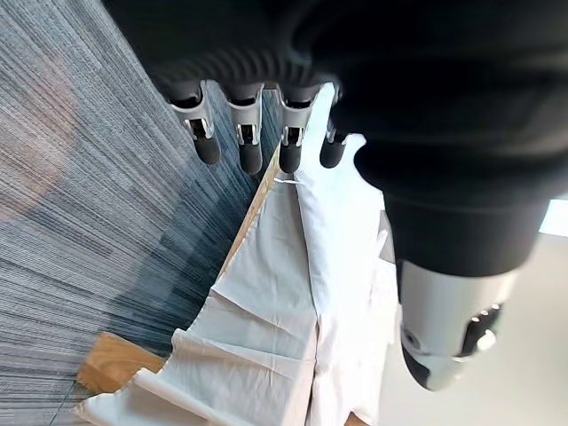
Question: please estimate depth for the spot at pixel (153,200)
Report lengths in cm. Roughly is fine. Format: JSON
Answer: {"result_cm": 75}

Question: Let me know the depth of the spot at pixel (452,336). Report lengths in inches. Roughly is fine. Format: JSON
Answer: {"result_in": 3}

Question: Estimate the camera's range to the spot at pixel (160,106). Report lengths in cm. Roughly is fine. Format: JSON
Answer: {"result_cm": 70}

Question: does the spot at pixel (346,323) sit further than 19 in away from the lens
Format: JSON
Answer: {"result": true}

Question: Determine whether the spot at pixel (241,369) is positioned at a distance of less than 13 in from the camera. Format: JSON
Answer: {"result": false}

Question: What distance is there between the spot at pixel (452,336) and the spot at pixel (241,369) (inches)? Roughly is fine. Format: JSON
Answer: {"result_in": 25}

